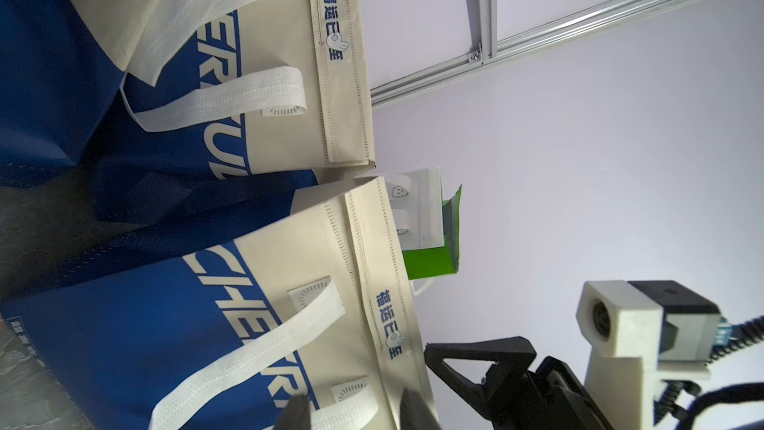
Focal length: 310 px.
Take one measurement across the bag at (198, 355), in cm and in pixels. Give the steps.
Physical span ≈ 23.1 cm
Endpoints: (65, 388), (412, 304)
Apparent span = √((412 - 65)² + (388 - 304)²) = 357 px
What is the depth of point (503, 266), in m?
0.69
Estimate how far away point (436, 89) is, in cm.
77.3
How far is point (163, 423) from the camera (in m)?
0.17
